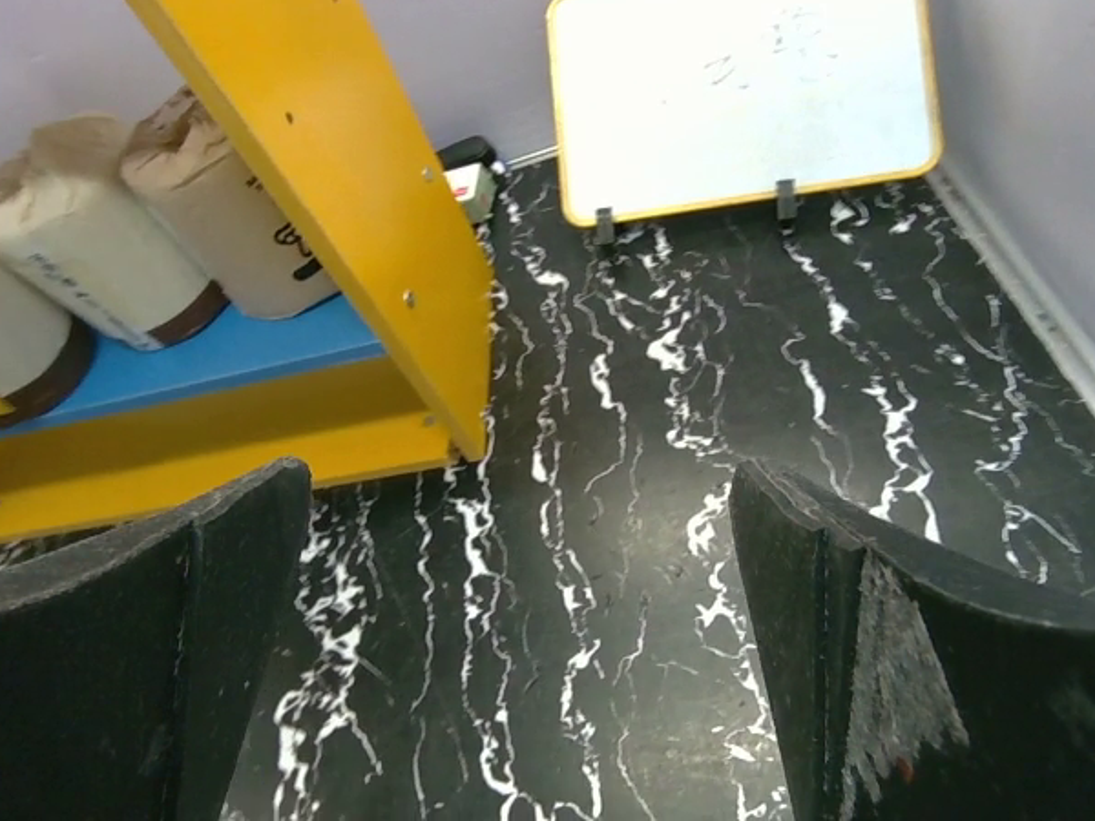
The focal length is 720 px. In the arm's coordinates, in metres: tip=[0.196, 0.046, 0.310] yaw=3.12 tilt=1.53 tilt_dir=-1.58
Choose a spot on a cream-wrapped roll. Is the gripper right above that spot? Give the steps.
Cream-wrapped roll: pixel (181, 165)
Spot straight below the gripper: (701, 744)
Offset right in the image: about -0.201 m
Offset up in the image: about 0.241 m
Image right, in the arm's axes = (cos(yaw), sin(yaw)) = (cos(3.12), sin(3.12)) = (-1.000, 0.022)
Image up, in the arm's axes = (-sin(yaw), cos(yaw)) = (-0.022, -1.000)
Move = offset right * image right + offset up * image up = -0.201 * (-1.000, 0.022) + 0.241 * (-0.022, -1.000) = (0.196, -0.245) m
Goal = tip + move = (0.196, 0.046) + (0.196, -0.245) = (0.392, -0.199) m
Length of the move = sqrt(0.196^2 + (-0.245)^2) = 0.314 m
Lined up (within 0.02 m)? 0.314 >= 0.02, so no
